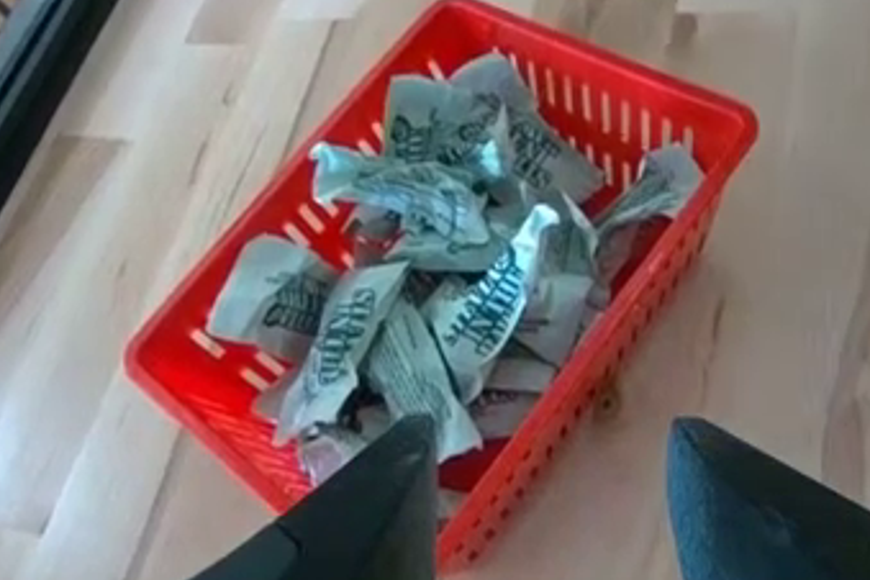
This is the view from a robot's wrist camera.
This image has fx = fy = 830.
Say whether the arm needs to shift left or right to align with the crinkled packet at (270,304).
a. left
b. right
a
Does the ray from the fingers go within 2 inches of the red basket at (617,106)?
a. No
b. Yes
b
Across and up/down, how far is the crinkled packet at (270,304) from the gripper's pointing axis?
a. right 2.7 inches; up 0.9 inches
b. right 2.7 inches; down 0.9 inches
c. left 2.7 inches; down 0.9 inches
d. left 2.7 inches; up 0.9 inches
c
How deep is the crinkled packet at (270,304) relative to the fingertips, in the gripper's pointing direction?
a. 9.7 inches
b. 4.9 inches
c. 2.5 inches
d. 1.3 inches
b
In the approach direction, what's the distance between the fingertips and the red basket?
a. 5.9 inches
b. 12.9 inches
a
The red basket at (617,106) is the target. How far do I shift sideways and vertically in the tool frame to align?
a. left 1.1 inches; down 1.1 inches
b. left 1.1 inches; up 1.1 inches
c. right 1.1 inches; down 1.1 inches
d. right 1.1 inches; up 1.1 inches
d
